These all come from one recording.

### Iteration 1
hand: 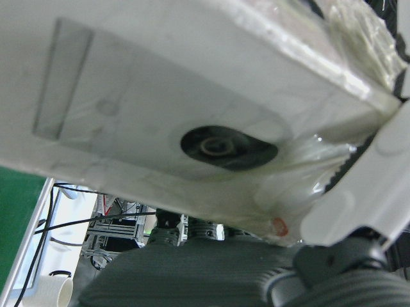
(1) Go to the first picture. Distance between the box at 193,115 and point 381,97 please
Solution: 5.9 cm
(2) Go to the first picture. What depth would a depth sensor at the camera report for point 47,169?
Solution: 10.5 cm

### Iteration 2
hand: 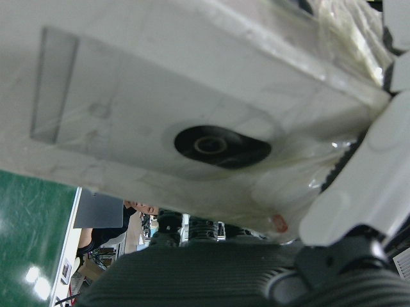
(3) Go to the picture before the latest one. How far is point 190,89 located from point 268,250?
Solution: 6.8 cm
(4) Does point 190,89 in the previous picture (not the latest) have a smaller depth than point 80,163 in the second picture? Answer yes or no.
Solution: Yes
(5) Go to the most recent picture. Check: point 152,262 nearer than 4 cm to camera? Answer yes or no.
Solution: No
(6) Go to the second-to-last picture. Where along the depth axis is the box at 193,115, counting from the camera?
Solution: 9.0 cm
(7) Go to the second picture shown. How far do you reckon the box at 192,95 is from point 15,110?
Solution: 5.2 cm
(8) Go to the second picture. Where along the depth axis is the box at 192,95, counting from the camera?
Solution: 8.3 cm
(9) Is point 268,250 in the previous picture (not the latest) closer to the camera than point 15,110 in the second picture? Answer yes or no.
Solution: No
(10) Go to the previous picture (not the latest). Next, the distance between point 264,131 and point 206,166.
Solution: 2.5 cm
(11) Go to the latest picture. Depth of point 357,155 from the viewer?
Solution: 8.3 cm
